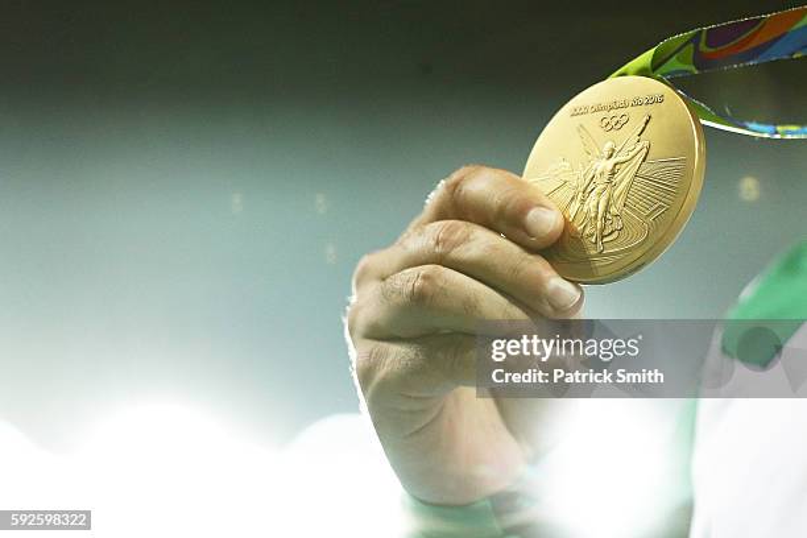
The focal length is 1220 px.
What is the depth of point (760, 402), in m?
0.588
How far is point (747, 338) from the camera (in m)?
0.622
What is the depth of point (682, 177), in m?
0.476
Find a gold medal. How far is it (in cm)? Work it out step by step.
Position in the image: (619, 177)
Edge pixels: (587, 282), (648, 79)
Span in pixels = √((648 - 587)² + (282 - 79)²) = 212 px
Physical span ≈ 8.4 cm
Depth = focal length × physical span / span in pixels = 1220 × 8.4 / 212 = 48.3 cm
